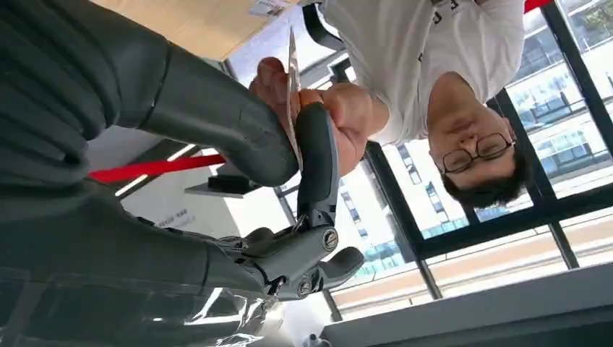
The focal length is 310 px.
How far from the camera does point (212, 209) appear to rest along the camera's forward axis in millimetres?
3186

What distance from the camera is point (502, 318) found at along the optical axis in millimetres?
2891

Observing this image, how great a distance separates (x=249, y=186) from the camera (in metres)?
1.274

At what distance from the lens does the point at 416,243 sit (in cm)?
340.8

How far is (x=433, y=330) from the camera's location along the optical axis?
313.3cm

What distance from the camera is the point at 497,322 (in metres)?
2.905

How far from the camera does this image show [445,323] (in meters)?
3.090
